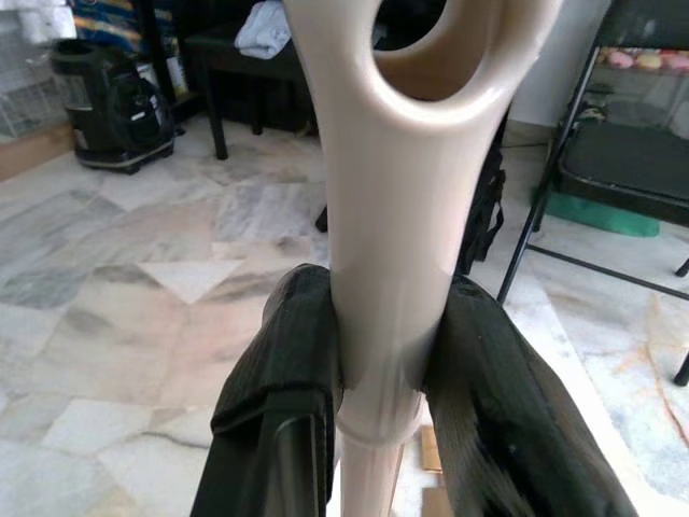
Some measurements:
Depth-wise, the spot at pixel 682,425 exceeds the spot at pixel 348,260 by 76.4cm.
